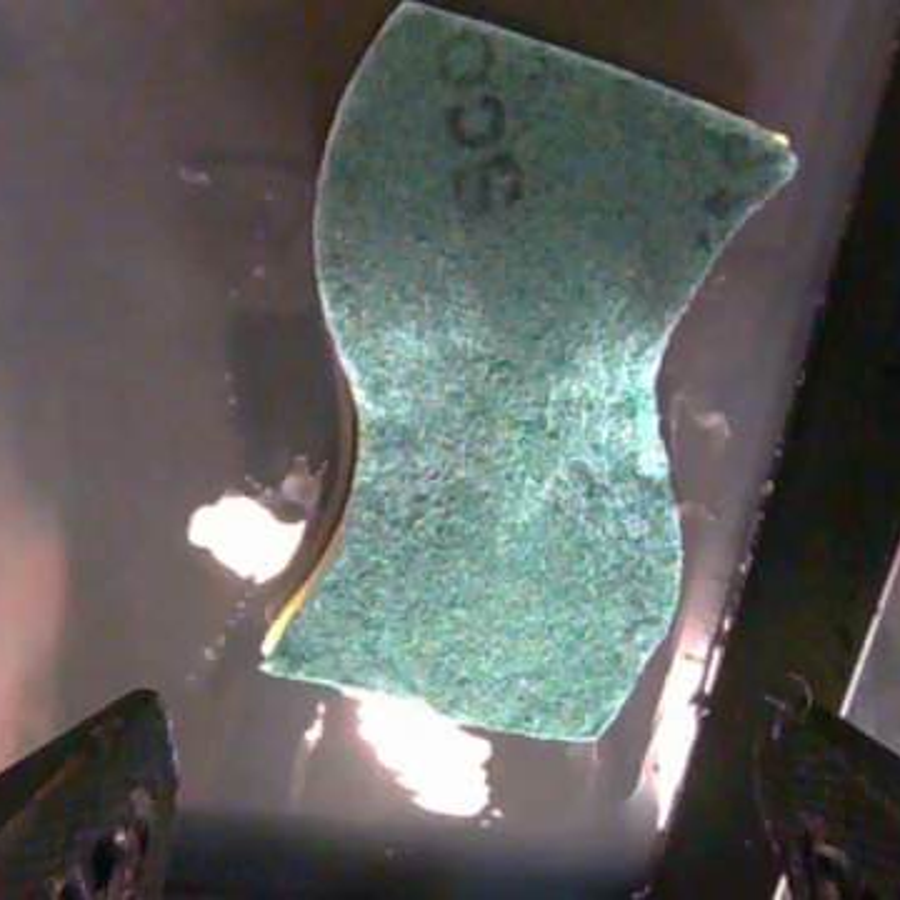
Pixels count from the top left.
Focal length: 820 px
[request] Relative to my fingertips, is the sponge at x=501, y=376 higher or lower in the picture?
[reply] Higher.
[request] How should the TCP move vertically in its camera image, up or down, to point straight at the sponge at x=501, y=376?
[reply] up
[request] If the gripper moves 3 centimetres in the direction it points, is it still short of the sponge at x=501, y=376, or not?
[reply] Yes.
